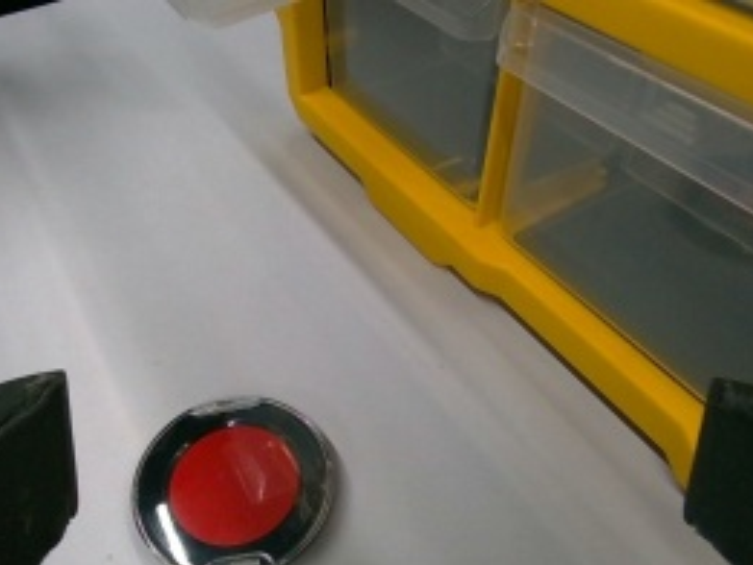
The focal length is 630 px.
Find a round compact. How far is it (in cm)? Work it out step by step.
Location: (235, 479)
Opposite edges: (134, 491), (333, 491)
Apparent size = 333 − 134 = 199 px
Actual size ≈ 6.2 cm
Distance from the camera = focal length × actual size / apparent size = 630 × 6.2 / 199 = 19.6 cm
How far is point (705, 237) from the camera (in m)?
0.160
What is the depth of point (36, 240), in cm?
28.2
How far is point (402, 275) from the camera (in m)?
0.253
